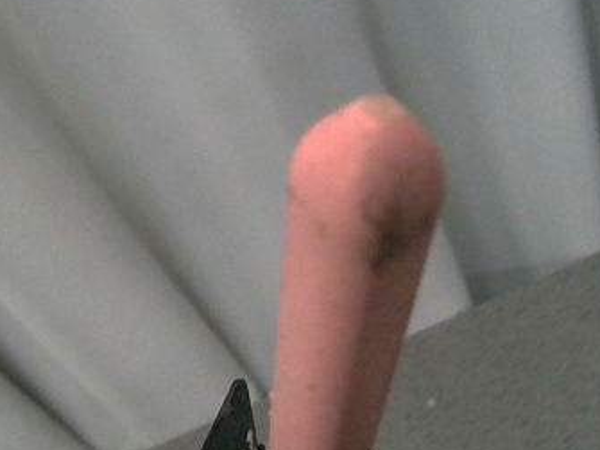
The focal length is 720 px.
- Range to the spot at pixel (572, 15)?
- 410 millimeters, roughly.
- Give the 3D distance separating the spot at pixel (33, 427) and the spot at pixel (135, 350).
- Roughly 111 millimeters.
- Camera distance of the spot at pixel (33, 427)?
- Maybe 495 millimeters.
